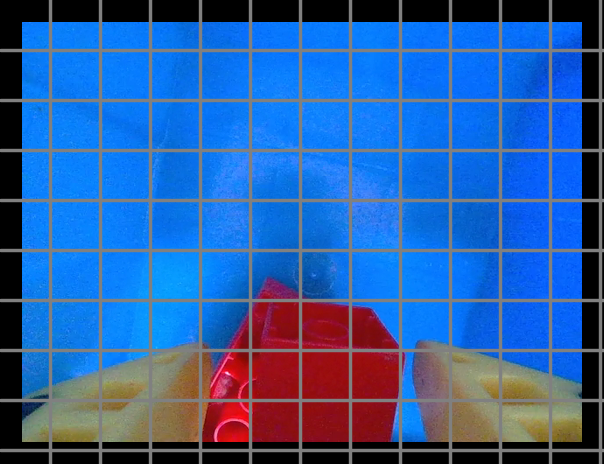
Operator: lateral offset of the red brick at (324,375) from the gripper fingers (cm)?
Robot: 0.3 cm to the right
